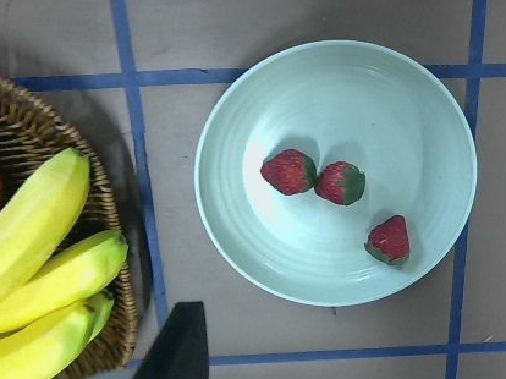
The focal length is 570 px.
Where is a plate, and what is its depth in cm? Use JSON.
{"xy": [359, 104], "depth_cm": 40.1}
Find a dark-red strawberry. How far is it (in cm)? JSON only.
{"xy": [290, 171], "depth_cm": 38.3}
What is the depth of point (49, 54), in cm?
37.7
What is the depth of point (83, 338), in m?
0.37
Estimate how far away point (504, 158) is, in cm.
42.9
